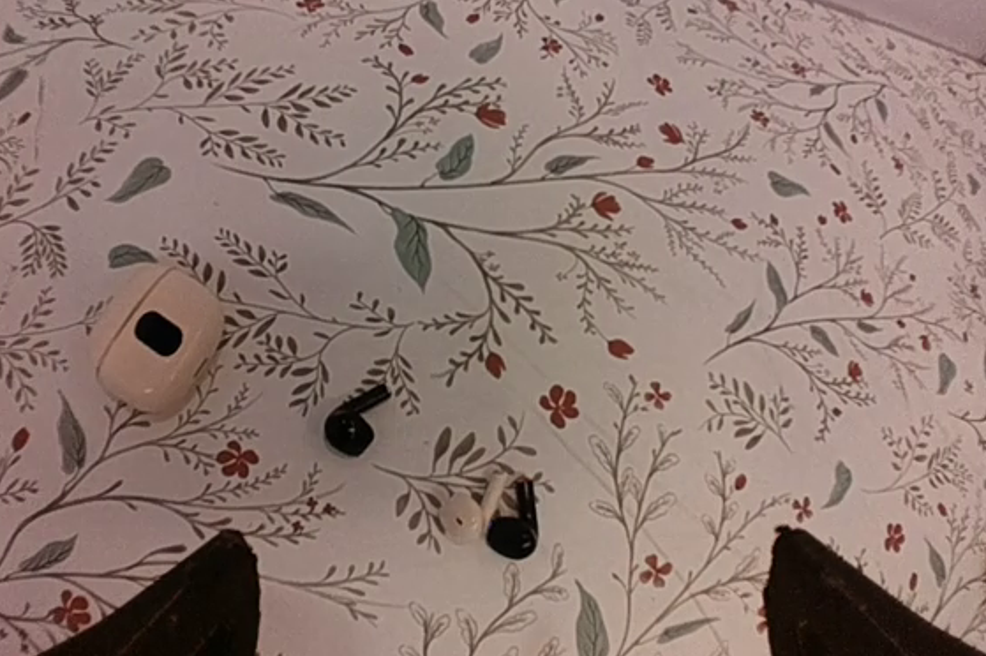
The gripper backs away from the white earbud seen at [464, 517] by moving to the right.
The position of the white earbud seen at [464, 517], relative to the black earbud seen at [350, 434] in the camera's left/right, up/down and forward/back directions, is 41 mm right, 28 mm down and 7 mm back.
